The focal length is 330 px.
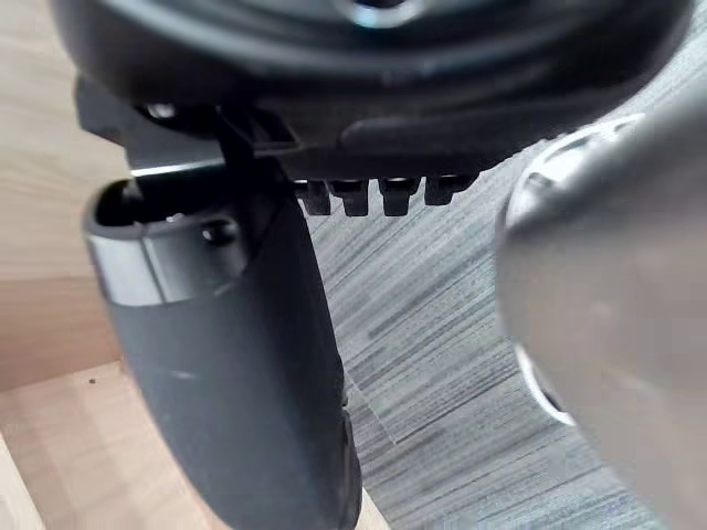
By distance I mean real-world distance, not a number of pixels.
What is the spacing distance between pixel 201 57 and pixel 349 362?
664 mm

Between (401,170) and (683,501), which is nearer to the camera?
(401,170)

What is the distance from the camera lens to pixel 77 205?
0.424m

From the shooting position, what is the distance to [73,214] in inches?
16.83

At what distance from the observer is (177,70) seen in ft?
0.137

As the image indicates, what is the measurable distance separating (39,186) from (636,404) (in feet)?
1.793

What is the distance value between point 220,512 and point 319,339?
0.129ft

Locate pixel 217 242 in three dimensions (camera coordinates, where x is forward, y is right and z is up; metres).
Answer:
(0.047, -0.020, 0.004)

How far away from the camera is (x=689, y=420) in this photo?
97 mm

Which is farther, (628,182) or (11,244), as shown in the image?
(11,244)

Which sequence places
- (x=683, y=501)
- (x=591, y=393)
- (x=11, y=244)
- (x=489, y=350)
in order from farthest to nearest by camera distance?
1. (x=489, y=350)
2. (x=11, y=244)
3. (x=591, y=393)
4. (x=683, y=501)

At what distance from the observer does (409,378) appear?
62.2 centimetres

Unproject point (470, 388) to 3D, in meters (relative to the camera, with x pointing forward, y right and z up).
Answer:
(0.581, 0.191, -0.207)

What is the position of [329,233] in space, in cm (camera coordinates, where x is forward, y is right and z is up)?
(67.7, -6.2, 7.3)

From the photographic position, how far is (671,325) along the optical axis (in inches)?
4.01

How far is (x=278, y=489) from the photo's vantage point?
65 mm

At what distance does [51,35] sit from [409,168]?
415 mm

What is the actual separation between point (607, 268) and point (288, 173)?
0.418 feet

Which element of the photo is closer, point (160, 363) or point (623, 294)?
point (160, 363)

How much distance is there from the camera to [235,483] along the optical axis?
0.205 ft

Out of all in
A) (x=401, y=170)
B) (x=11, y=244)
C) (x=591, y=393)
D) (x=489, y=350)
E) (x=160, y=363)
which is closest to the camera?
(x=160, y=363)

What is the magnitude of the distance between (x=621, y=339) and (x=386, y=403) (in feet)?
1.875

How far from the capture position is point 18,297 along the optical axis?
448 millimetres
